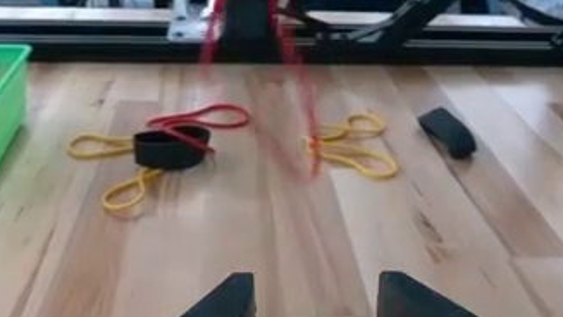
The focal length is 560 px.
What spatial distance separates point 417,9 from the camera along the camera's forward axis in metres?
0.567

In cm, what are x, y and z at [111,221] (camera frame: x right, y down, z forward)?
(-10.4, 3.9, 33.6)

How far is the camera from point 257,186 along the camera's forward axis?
37.7 cm

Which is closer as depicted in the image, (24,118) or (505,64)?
(24,118)

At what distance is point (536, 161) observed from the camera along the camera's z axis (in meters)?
0.426

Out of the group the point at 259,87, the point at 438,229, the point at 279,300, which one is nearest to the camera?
the point at 279,300

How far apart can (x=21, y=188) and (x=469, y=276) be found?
0.285 meters

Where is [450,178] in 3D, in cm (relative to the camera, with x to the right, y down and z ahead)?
(12.0, 1.5, 39.9)

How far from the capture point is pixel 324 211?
357 millimetres

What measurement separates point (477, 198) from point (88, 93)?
0.335 m

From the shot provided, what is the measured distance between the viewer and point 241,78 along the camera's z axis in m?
0.540

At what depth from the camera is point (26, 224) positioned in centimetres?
33.0

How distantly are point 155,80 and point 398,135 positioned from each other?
0.758ft

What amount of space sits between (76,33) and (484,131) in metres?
0.418

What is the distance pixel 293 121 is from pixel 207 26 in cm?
18.9

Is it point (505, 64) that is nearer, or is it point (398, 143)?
point (398, 143)

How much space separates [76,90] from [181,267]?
0.264m

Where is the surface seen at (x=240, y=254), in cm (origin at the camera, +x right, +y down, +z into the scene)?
(-2.4, 5.5, 31.7)

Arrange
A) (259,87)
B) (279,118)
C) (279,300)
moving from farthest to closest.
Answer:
(259,87) > (279,118) > (279,300)

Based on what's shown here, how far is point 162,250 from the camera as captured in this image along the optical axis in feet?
1.037

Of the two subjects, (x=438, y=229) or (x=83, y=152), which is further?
(x=83, y=152)

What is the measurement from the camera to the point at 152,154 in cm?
38.0

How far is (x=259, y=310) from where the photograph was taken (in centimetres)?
27.9
